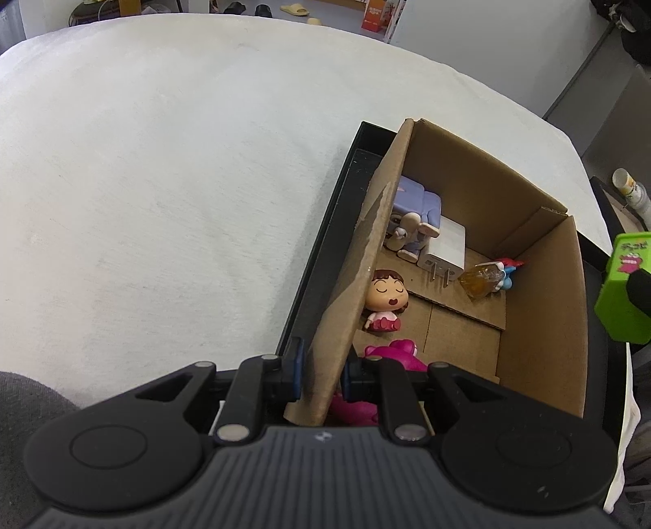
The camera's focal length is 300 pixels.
For this image, determine the depth of the spot at x=517, y=442. Use meters. -> 0.049 m.
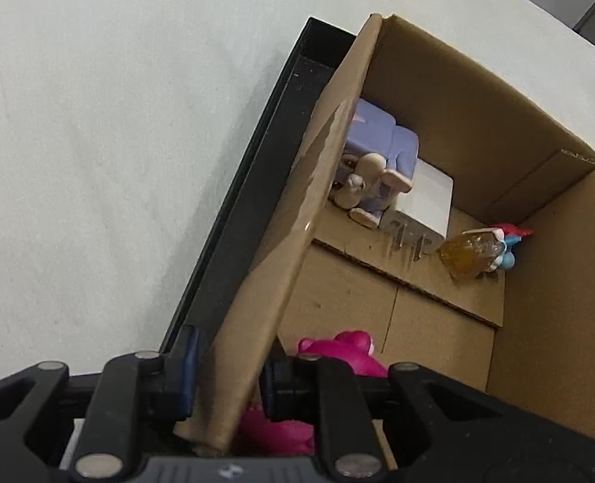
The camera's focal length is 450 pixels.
For this image, determine the depth of the spot at x=322, y=2. Use meters. -> 0.356 m.
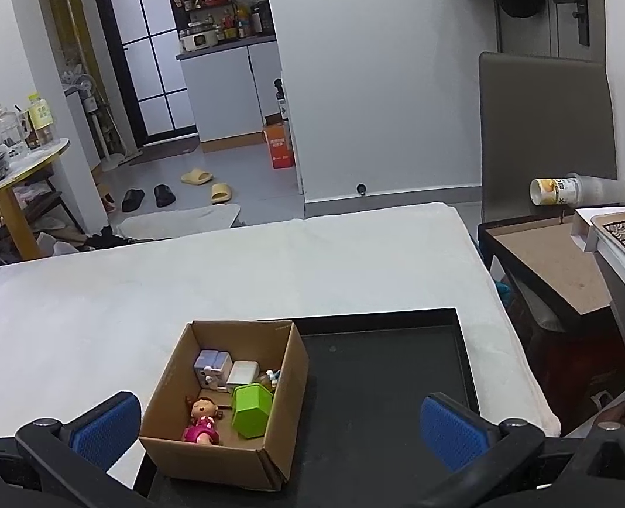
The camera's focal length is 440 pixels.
For this image, determine the depth of the spot at x=162, y=18. Use meters. -> 2.886 m.
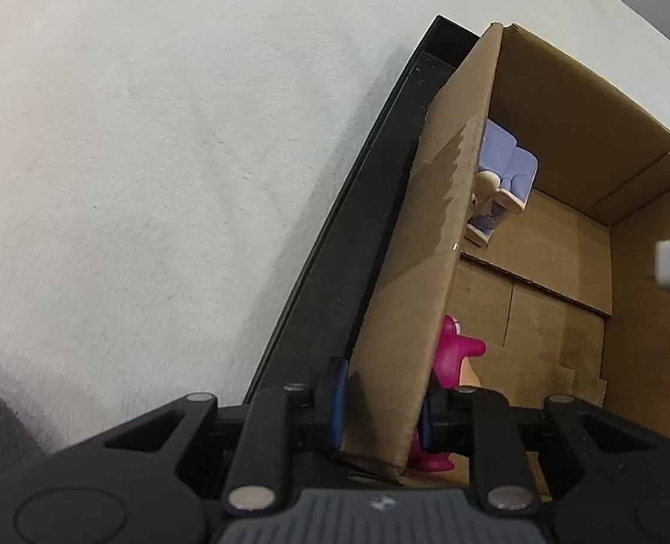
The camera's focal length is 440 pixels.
For this image, determine the depth of the spot at x=669, y=299. Use meters. -> 0.194 m.
